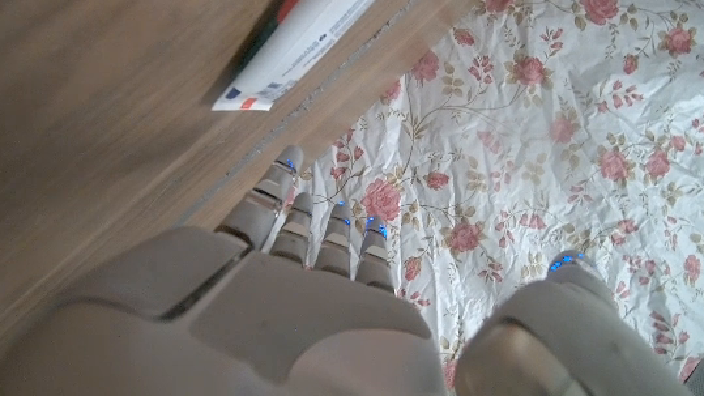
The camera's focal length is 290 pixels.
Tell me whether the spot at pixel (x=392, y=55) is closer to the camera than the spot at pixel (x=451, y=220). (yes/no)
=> Yes
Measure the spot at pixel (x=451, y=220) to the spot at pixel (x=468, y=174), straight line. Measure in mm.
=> 88
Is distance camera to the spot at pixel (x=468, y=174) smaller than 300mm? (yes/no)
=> No
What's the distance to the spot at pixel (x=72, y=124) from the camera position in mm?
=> 121
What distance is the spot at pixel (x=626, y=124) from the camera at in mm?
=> 552
